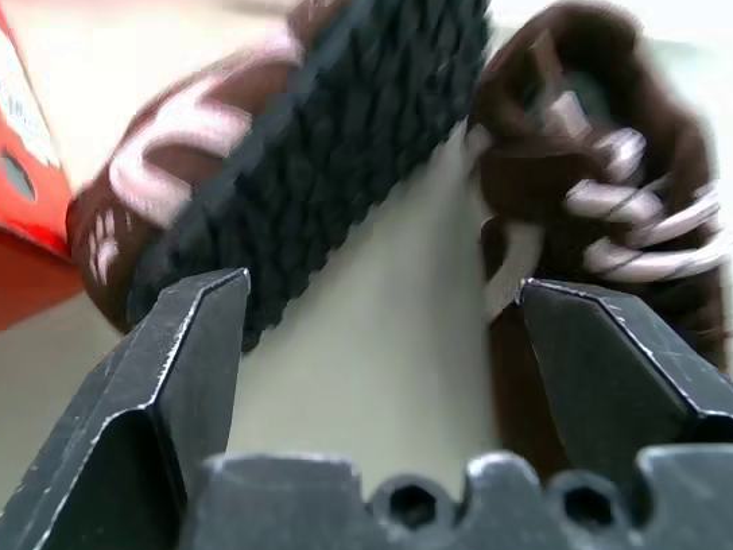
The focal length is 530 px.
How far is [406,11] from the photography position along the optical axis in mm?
144

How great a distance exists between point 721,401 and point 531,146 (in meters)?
0.097

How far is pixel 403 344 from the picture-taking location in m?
0.176

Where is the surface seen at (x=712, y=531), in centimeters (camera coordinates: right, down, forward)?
(3.2, 2.4, 5.1)

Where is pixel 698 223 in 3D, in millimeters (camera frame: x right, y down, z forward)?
(80, -13, 130)

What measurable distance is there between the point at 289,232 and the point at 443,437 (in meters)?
0.080

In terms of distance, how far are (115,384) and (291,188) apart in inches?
3.35

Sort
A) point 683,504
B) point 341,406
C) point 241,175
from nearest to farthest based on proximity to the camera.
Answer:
point 683,504 → point 241,175 → point 341,406

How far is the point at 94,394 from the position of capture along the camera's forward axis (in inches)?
2.36

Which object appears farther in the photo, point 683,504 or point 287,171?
point 287,171

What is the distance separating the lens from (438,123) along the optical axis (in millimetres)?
180

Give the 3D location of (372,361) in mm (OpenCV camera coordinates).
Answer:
(2, 28, 174)

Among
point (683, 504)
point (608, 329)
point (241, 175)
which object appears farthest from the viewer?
point (241, 175)

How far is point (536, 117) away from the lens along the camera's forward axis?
149 millimetres

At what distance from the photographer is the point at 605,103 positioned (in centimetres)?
15.5

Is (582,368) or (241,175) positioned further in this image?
(241,175)

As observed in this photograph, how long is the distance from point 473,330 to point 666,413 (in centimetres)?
11.4

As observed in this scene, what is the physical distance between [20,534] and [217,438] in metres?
0.029

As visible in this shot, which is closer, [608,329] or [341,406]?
[608,329]

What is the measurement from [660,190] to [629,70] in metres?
0.038

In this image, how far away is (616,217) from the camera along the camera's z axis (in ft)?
0.430

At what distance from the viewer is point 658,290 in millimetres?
134

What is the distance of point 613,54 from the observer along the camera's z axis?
152 mm
